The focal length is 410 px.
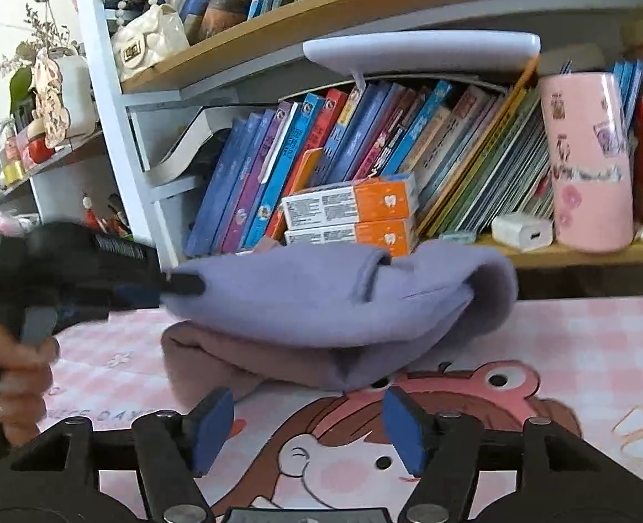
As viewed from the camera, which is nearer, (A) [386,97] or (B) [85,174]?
(A) [386,97]

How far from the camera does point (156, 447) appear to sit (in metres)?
0.070

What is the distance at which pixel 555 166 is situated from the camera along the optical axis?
32.9 cm

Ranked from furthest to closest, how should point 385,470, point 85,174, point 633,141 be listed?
1. point 85,174
2. point 633,141
3. point 385,470

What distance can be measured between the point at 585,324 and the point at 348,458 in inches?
8.78

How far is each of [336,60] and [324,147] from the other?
0.466 ft

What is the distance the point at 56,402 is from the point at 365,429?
326mm

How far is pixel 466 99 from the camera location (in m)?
0.413

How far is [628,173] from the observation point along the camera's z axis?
294 mm

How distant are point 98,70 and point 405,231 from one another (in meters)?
0.462

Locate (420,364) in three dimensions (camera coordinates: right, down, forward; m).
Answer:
(0.075, 0.076, 0.299)

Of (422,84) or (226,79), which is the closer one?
(422,84)

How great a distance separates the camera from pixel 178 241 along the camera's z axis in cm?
61.0

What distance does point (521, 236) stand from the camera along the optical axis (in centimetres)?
36.0

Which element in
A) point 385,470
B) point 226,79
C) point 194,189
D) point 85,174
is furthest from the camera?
point 85,174

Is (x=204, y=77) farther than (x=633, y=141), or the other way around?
(x=204, y=77)

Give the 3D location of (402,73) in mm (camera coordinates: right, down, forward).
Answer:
(88, -203, 408)

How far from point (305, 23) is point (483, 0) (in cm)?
20.4

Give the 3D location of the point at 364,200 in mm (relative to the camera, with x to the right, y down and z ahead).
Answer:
(45, -63, 427)

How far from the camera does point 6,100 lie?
106.1 cm

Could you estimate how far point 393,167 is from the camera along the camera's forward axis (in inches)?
17.87

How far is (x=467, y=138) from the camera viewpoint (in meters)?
0.417

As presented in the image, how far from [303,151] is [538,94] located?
0.286m
